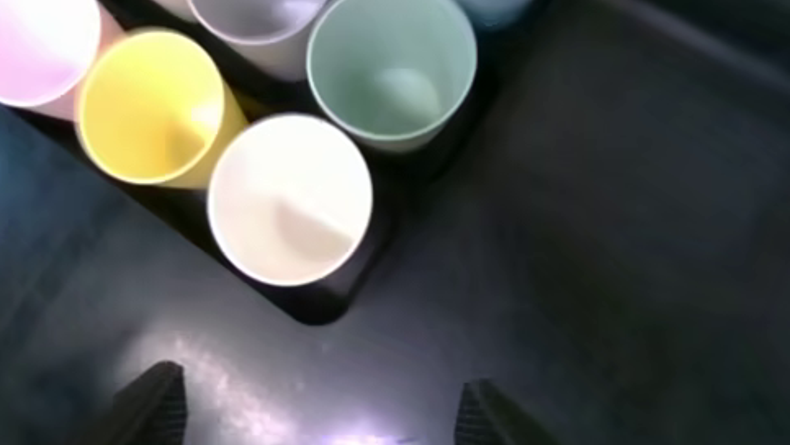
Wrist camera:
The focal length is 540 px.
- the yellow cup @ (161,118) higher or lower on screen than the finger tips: higher
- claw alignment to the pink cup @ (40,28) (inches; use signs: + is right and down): (-6, -1)
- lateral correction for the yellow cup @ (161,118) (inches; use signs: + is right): -4
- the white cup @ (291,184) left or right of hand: left
